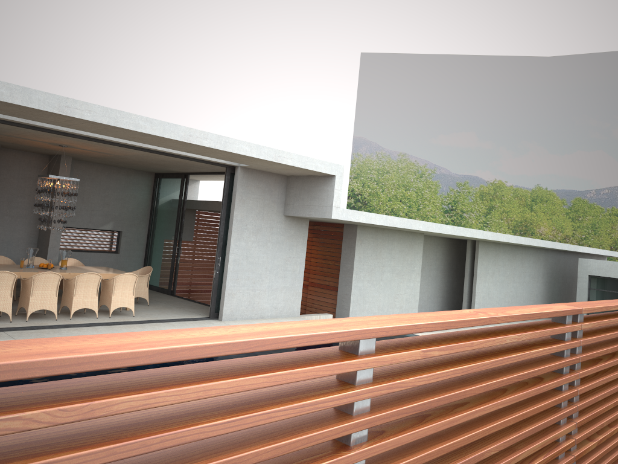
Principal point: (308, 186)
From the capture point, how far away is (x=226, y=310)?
11.2 m

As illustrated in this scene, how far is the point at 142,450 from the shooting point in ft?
3.38

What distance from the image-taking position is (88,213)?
1393 cm

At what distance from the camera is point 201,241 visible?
16967 mm

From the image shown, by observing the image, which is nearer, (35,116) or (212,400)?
(212,400)

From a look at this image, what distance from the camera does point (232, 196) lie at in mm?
11535

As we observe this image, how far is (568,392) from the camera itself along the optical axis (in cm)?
276

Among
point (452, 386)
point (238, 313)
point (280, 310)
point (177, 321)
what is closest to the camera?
point (452, 386)

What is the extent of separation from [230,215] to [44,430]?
10.4 metres

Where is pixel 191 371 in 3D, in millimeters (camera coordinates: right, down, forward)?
(-267, 420, 1214)

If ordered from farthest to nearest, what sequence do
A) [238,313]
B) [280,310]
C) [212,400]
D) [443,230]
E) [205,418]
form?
[443,230], [280,310], [238,313], [212,400], [205,418]

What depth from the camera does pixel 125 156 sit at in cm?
1167

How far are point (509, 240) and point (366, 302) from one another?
6.03 m

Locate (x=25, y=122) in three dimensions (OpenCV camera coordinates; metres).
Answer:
(-4.44, -1.01, 8.34)

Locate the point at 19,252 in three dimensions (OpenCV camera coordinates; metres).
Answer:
(-6.93, 1.55, 12.74)

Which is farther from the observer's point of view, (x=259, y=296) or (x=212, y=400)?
(x=259, y=296)

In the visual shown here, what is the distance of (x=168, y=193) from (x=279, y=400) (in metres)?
13.9

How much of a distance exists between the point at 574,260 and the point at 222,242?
21.5 metres

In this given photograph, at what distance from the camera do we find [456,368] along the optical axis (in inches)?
74.9

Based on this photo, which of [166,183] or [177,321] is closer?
[177,321]

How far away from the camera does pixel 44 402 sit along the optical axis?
931mm

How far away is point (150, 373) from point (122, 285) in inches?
387

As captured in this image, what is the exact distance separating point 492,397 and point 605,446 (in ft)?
5.44
